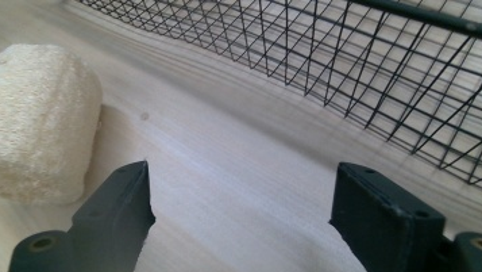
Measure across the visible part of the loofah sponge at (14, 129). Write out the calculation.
Real size ≈ 8.3 cm
Endpoints: (0, 196), (33, 45)
Apparent size = √((33 - 0)² + (196 - 45)²) = 155 px
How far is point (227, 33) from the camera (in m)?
0.215
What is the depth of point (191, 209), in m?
0.159
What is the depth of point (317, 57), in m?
0.189
